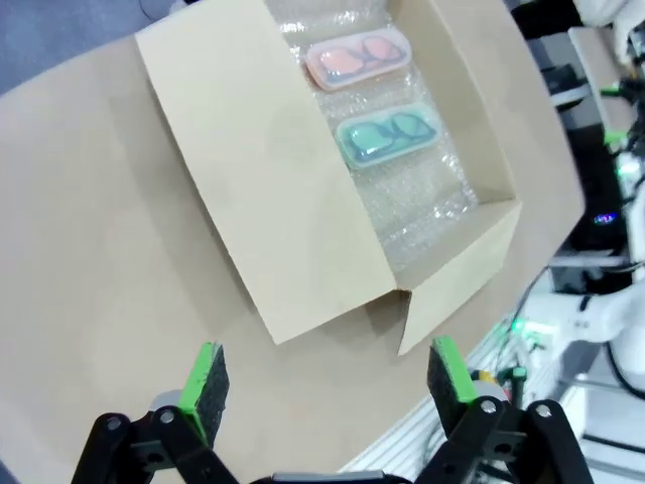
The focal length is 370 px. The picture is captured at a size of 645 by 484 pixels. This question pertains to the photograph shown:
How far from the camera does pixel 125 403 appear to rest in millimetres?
313

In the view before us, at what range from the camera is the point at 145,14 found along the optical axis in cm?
105.1

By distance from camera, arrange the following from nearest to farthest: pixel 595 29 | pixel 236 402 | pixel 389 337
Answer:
pixel 236 402
pixel 389 337
pixel 595 29

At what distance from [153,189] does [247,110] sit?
0.125 meters

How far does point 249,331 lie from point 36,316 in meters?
0.228

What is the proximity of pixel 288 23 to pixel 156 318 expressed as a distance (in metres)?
0.376

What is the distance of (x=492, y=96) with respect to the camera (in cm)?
59.5

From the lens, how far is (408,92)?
1.583 feet

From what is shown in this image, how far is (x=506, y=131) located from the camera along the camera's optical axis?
0.608m

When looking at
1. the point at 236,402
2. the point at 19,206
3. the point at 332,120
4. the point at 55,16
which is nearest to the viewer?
the point at 19,206

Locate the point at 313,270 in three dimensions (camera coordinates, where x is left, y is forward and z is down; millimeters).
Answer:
(7, 335, 21)

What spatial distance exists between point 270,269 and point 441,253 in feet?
0.639

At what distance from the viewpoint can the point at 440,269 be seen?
14.42 inches

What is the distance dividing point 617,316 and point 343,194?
0.772 metres

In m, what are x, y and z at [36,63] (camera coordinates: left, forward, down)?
(1.005, 0.878, -0.650)

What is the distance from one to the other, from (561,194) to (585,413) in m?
0.996

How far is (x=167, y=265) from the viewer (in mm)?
344

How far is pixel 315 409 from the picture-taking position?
16.32 inches

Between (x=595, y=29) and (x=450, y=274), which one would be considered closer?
(x=450, y=274)

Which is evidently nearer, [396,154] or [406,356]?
[396,154]

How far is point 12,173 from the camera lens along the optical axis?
0.266 m

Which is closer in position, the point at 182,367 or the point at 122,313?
the point at 122,313

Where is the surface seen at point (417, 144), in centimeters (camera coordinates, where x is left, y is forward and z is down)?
(-12.7, 46.0, -13.6)
